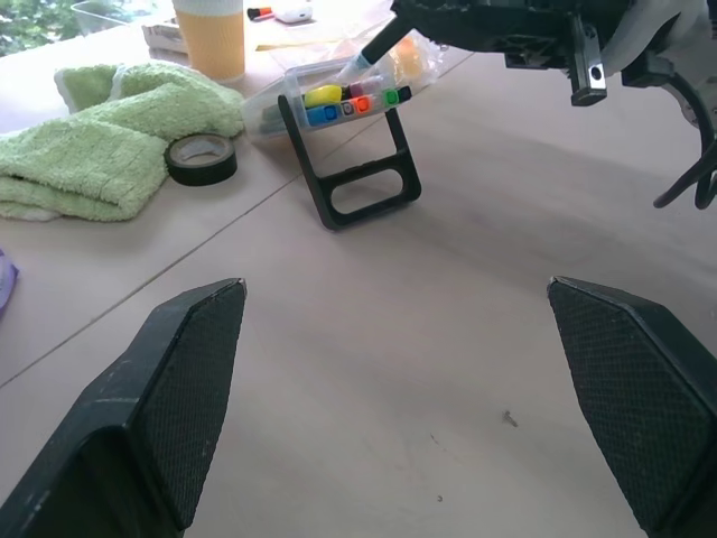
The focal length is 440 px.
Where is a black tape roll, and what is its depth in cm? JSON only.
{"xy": [199, 159], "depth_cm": 32.6}
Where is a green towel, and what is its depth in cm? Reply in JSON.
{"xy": [91, 165], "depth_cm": 28.0}
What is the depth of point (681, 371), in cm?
6.1
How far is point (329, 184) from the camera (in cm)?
28.5
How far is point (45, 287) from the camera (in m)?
0.245
